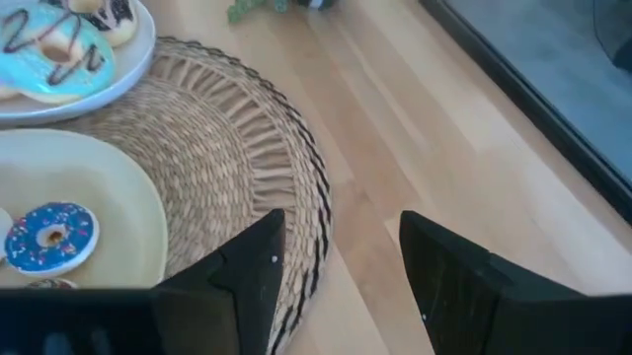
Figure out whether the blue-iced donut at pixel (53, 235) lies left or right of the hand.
left
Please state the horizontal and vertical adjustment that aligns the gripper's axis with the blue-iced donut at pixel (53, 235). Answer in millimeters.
179 to the left / 50 down
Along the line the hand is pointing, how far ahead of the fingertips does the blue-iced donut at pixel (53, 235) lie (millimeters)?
81
